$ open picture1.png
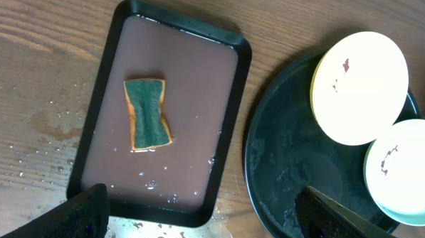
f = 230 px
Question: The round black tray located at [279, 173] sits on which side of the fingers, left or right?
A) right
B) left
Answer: A

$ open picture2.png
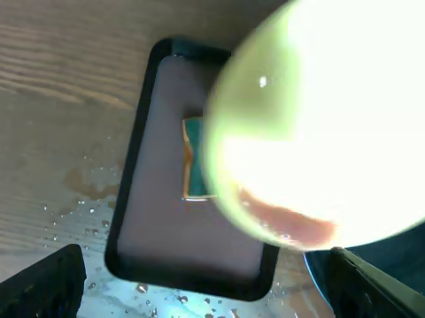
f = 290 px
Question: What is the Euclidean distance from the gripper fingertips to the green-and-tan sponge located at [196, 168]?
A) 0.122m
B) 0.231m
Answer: B

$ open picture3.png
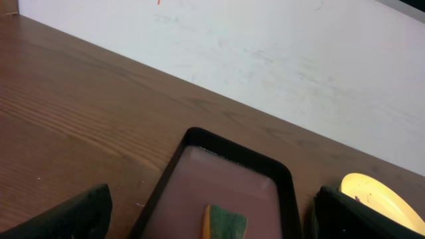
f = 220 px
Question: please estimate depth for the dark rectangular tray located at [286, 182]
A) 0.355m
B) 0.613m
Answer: A

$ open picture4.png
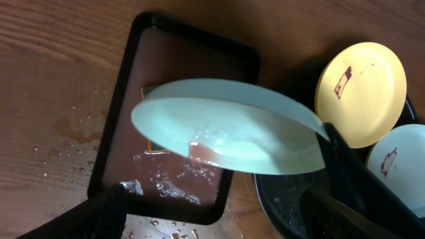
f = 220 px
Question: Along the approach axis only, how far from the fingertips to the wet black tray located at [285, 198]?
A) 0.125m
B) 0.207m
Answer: B

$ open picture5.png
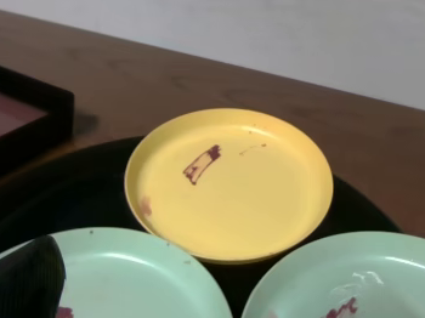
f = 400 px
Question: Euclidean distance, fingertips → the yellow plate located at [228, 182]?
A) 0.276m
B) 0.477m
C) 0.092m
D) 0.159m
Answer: A

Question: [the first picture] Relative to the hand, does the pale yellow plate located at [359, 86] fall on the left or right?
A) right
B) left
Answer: A

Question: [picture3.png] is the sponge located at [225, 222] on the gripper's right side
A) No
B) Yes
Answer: B

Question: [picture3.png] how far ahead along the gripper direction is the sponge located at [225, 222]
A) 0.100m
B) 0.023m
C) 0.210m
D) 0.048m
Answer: A

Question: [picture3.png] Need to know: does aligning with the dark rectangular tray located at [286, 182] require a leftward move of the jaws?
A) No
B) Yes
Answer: A

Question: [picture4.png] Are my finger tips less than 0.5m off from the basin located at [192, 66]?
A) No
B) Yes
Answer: B

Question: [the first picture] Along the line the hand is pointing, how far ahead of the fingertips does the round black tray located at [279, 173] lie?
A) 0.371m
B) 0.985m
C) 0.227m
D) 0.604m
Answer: C

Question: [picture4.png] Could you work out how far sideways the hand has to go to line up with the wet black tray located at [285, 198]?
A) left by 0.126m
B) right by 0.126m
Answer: B

